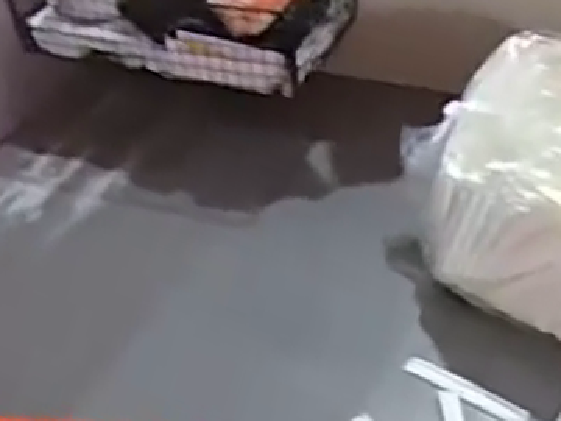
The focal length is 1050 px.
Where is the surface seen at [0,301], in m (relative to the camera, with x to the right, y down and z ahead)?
(-0.214, 0.070, 0.814)

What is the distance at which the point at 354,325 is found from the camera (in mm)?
720

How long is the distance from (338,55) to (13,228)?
306 millimetres

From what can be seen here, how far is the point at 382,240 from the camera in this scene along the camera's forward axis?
31.65 inches

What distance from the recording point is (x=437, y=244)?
0.74 m

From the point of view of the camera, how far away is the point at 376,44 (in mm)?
901

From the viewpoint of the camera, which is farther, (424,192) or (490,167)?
(424,192)

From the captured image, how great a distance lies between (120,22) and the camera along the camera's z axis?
35.54 inches

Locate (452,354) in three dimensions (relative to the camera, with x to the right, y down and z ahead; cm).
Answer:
(11.6, 9.7, 69.9)

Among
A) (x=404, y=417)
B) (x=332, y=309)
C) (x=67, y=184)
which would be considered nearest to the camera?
(x=404, y=417)

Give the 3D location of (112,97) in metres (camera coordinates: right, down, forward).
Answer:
(-0.162, -0.109, 1.029)

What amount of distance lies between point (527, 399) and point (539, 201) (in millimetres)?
128

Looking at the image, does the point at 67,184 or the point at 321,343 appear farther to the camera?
the point at 67,184

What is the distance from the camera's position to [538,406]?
0.66 metres

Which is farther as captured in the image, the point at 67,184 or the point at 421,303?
the point at 67,184

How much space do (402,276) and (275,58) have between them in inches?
8.20

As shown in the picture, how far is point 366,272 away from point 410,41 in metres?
0.24

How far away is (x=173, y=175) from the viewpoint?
0.88 meters

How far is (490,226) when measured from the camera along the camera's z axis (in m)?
0.68

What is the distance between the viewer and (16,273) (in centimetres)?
82.2

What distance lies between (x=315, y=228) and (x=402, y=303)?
10.4cm

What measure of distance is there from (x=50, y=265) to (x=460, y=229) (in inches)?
12.85

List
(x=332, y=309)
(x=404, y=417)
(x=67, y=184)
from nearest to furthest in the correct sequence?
1. (x=404, y=417)
2. (x=332, y=309)
3. (x=67, y=184)
